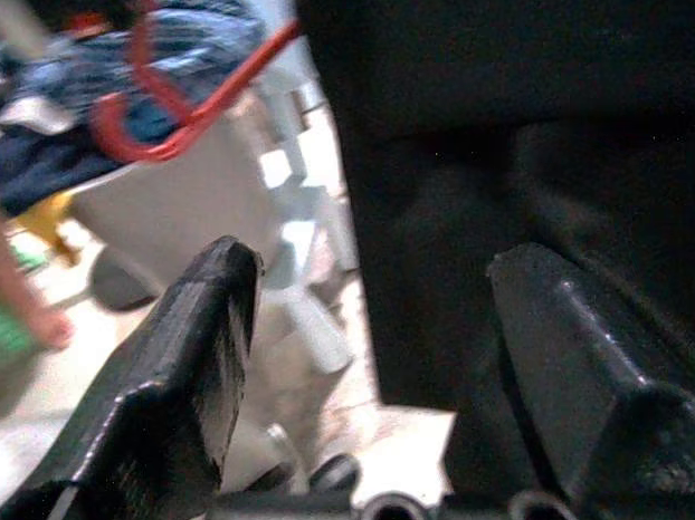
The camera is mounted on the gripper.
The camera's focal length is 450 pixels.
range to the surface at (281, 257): 77.2 cm.
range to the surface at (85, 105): 46.3 cm.
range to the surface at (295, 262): 76.7 cm.
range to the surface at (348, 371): 91.6 cm.
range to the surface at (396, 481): 78.4 cm.
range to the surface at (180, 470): 6.5 cm.
